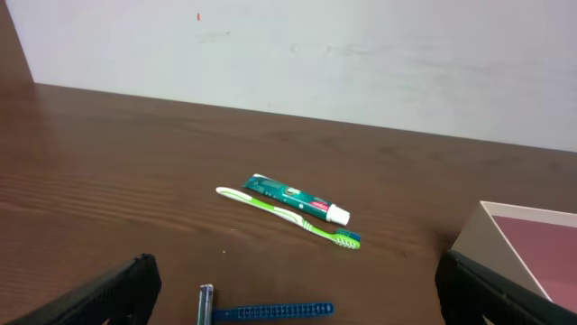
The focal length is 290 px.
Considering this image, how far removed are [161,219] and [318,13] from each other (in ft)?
1.396

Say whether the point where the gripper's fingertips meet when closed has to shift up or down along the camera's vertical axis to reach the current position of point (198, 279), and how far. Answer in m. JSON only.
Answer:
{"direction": "down", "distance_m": 0.073}

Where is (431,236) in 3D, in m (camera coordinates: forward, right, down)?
(0.354, 0.171, 0.089)

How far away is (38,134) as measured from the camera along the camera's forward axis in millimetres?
444

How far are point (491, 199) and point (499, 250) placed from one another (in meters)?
0.244

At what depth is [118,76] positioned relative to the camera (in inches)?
23.52

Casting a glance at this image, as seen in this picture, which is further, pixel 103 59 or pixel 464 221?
pixel 103 59

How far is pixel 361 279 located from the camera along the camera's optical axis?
0.290 meters

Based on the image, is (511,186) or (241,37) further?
(241,37)

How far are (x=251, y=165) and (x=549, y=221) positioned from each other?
34.9cm

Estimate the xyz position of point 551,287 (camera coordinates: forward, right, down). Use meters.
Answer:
(0.309, 0.277, 0.132)

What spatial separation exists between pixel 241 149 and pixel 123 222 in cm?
20.9

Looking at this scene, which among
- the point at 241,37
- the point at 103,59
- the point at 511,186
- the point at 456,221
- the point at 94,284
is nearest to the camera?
the point at 94,284

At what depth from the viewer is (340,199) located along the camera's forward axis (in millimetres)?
396

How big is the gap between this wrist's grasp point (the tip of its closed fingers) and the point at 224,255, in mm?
220

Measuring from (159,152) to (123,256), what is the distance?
19.7cm

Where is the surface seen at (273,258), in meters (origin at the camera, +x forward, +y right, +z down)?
(0.300, -0.018, 0.098)

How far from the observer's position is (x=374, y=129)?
606 mm

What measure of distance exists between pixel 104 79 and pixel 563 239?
0.770 metres

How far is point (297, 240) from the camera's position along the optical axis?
324 mm

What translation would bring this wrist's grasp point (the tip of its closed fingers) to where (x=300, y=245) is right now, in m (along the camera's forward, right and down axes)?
(0.225, 0.012, 0.055)

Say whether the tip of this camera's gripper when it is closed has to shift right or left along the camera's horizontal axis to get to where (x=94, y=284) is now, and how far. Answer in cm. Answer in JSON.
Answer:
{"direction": "left", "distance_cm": 4.6}

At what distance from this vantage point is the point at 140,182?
14.84 inches

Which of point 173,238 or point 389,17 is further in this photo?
point 389,17

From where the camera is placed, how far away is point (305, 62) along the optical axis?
561 millimetres

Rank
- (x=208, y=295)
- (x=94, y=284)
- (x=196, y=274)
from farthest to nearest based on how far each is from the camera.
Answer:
(x=196, y=274) → (x=208, y=295) → (x=94, y=284)

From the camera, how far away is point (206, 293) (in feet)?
0.797
